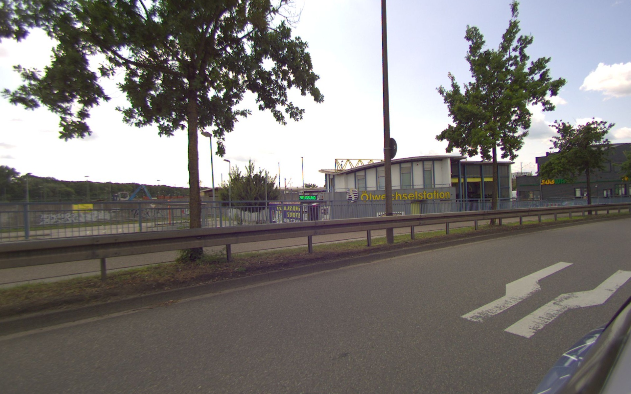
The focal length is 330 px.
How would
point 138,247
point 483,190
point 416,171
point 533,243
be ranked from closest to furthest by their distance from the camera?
point 138,247
point 533,243
point 416,171
point 483,190

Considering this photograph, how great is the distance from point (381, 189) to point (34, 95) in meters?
29.1

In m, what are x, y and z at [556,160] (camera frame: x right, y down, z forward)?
(15.33, -1.97, 20.42)

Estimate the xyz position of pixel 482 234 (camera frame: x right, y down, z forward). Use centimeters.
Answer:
(565, 132, 1076)

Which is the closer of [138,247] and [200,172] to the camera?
[138,247]

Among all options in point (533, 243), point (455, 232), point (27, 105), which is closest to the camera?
point (27, 105)

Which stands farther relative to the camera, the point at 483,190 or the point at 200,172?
the point at 483,190

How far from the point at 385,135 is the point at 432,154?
2482 centimetres

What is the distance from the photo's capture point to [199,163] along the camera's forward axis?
6152 mm

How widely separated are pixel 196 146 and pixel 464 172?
36778 millimetres

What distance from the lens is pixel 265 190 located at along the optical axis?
3092 centimetres

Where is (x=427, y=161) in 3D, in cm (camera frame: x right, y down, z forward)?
(1158, -302, 3252)

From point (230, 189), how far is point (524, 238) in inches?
1151

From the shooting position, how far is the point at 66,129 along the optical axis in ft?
15.1

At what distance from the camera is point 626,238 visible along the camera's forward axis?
36.6 ft

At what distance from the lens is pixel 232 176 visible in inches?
1480

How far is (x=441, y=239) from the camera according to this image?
373 inches

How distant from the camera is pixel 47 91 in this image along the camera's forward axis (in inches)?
177

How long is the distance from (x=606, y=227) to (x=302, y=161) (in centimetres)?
2191

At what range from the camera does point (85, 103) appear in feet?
18.1

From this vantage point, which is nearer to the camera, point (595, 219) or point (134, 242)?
point (134, 242)

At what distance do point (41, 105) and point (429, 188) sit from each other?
98.7ft

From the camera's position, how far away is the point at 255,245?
8962 millimetres
